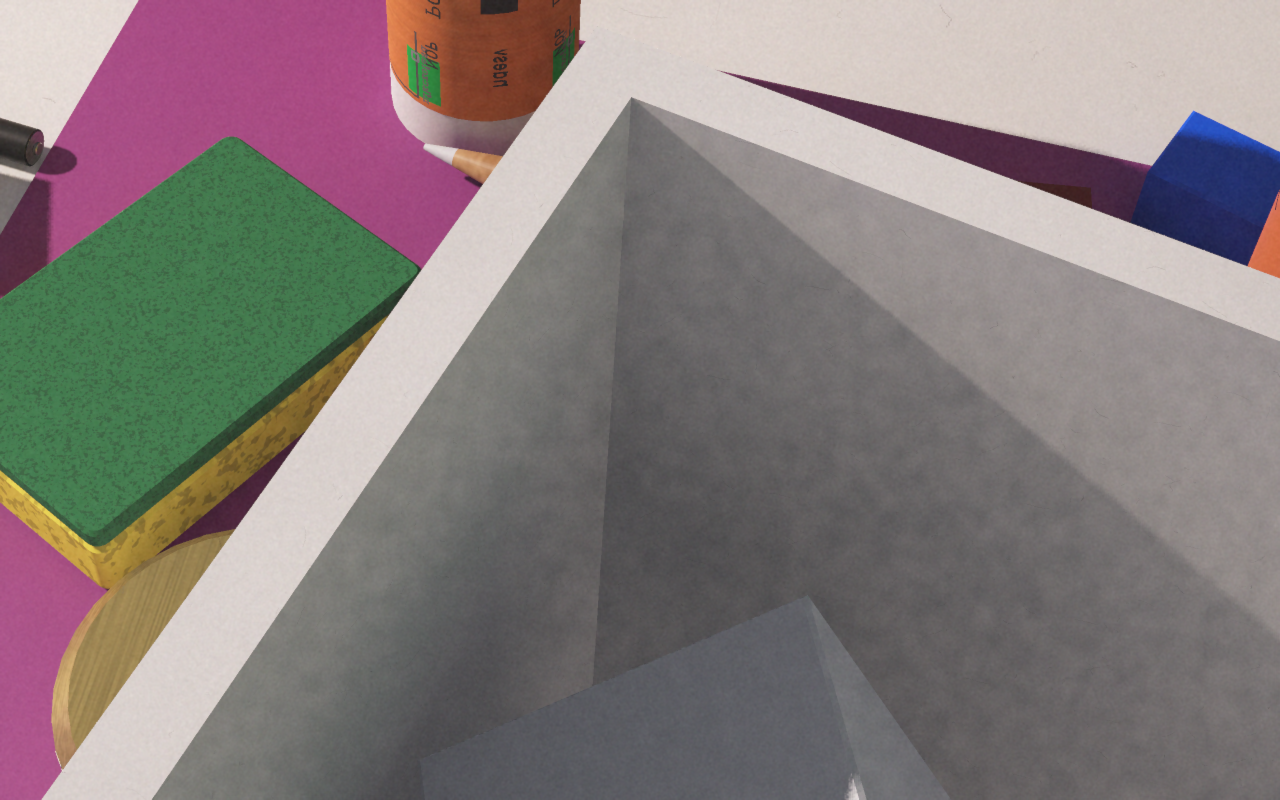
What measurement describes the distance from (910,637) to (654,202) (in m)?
0.10

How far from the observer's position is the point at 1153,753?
380 mm

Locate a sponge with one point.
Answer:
(180, 353)

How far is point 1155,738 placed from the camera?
0.38 metres

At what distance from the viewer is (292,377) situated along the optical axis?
0.53 m

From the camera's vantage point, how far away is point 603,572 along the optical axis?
417mm

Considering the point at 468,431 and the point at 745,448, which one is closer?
the point at 468,431

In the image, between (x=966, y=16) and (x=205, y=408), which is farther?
(x=966, y=16)

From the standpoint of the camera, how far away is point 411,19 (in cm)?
57.4

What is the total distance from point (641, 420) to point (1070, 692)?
88 millimetres

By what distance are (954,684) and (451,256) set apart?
0.14m

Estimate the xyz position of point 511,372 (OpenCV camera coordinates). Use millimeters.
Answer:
(-18, -4, 312)

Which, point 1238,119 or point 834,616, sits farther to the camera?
point 1238,119

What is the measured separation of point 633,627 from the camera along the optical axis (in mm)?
428

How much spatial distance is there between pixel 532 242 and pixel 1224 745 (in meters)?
0.15

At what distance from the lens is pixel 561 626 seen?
0.41 m

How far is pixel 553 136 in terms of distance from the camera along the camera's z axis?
1.018 feet

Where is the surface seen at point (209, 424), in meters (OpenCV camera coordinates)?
(-0.102, 0.006, 0.516)
